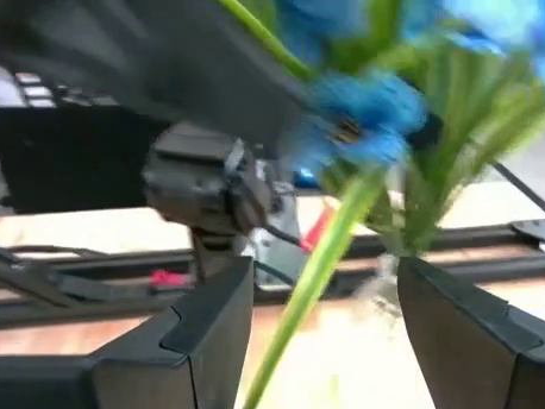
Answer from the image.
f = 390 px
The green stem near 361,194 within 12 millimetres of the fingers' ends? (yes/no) no
